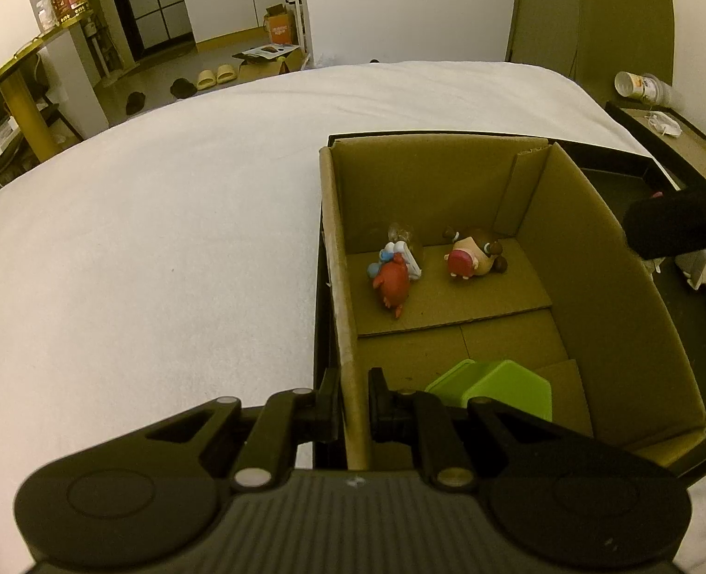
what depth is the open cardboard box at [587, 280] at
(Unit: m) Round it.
0.18
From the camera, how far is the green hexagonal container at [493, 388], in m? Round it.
0.13
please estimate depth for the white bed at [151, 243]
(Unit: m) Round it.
0.29
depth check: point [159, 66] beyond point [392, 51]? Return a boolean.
true
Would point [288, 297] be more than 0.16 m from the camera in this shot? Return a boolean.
true
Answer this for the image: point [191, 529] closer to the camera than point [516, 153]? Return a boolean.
true
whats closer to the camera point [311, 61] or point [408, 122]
point [408, 122]
